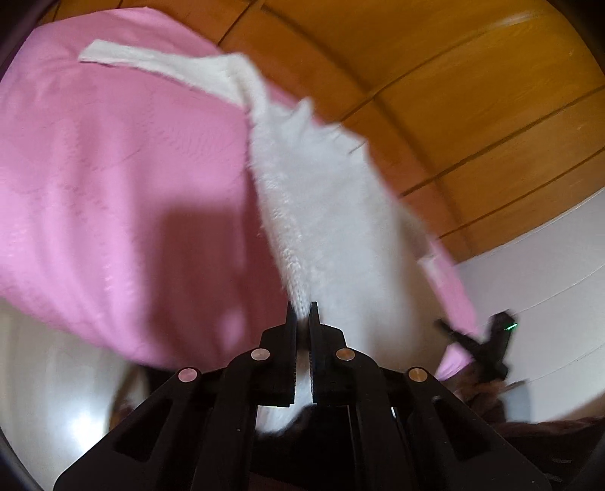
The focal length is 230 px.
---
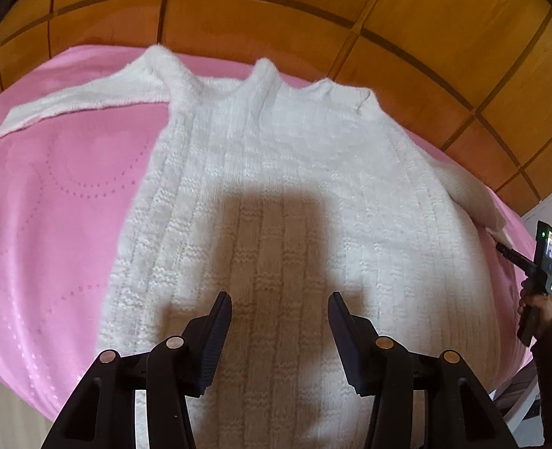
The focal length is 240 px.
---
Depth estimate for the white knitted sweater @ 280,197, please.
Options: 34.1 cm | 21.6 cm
21.6 cm
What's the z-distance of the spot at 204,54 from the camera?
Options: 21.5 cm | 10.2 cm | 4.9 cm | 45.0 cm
45.0 cm
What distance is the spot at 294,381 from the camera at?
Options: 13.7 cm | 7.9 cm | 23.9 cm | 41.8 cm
13.7 cm
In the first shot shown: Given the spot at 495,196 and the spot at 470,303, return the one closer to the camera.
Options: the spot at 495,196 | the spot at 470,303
the spot at 495,196
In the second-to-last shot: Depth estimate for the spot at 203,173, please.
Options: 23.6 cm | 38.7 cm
23.6 cm
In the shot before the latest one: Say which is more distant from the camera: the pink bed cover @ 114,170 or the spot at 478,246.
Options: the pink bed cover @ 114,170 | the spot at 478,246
the spot at 478,246
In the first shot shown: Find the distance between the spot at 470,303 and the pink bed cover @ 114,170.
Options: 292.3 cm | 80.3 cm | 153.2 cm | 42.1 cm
153.2 cm
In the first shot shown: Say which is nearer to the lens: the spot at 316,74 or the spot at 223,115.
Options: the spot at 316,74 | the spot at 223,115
the spot at 223,115
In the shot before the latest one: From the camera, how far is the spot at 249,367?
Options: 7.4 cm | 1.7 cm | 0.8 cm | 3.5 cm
7.4 cm
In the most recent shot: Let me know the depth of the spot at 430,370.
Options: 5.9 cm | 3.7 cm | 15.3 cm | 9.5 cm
5.9 cm
